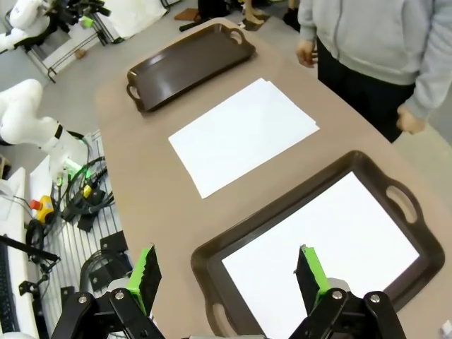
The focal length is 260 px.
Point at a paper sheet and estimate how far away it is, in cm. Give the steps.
Location: (255, 125)
Edge pixels: (186, 167), (292, 102)
Size in pixels = √((292 − 186)² + (167 − 102)²) = 124 px
Actual size ≈ 29.5 cm
Depth = focal length × actual size ÷ size in pixels = 260 × 29.5 ÷ 124 = 61.9 cm
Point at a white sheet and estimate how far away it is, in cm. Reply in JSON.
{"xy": [363, 250], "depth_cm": 38.3}
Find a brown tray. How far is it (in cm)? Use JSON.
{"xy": [215, 49], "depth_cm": 77.3}
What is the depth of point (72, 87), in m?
2.886
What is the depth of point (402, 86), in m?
0.518
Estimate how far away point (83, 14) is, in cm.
52.6
